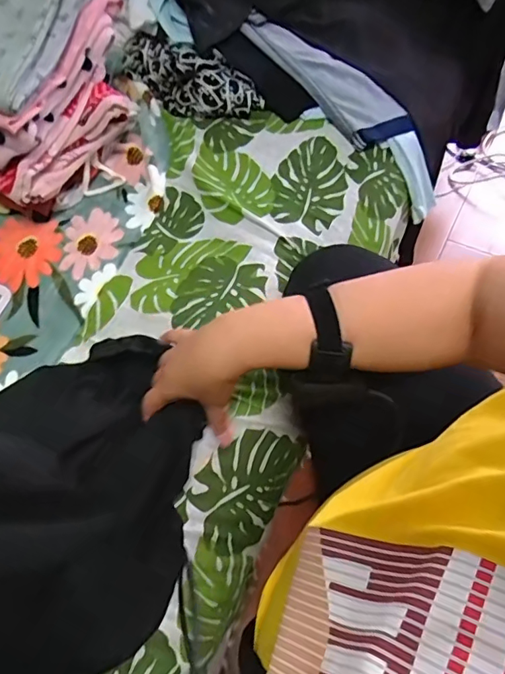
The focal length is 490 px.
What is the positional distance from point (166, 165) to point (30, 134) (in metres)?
0.20

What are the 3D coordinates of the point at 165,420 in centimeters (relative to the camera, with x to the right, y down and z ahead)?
(-9.4, 9.0, 53.6)

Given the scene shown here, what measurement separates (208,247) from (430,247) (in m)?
0.81

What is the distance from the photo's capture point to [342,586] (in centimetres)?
27.5

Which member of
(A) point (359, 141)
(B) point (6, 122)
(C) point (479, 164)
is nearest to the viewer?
(B) point (6, 122)

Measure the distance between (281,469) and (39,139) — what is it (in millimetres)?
518

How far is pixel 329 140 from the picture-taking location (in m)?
0.73

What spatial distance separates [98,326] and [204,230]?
0.650 feet

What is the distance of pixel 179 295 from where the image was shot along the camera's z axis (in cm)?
65.2

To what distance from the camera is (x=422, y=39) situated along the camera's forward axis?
2.639 feet

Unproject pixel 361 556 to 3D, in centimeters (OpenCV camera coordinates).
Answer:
(6.1, 12.2, 27.6)

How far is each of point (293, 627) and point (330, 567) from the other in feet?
0.13

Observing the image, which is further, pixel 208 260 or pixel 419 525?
pixel 208 260

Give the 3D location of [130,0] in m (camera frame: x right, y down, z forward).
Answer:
(-0.206, -0.566, 0.834)

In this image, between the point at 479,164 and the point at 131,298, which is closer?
the point at 131,298

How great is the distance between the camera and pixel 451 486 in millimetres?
244

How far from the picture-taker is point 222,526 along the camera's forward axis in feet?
1.76

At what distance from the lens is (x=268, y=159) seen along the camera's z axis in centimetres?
73.1

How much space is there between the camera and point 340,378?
459mm

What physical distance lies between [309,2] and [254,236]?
0.40 metres

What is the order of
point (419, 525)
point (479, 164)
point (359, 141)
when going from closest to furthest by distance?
point (419, 525)
point (359, 141)
point (479, 164)

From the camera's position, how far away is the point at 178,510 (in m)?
0.54

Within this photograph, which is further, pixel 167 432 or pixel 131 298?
pixel 131 298
